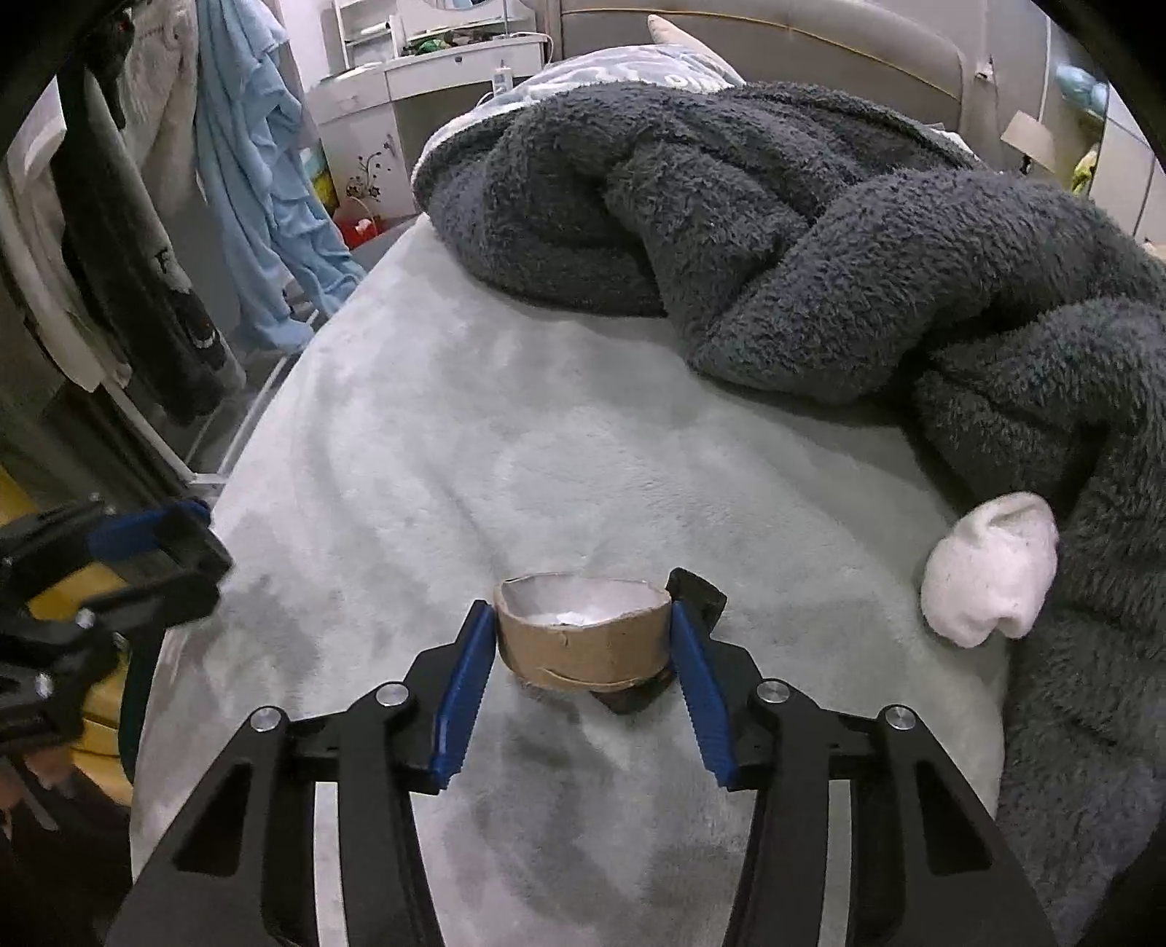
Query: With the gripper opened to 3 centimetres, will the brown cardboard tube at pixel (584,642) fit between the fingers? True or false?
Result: false
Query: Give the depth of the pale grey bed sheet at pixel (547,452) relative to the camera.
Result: Roughly 7.4 inches.
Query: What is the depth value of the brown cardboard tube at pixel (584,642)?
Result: It's about 4.1 inches away.
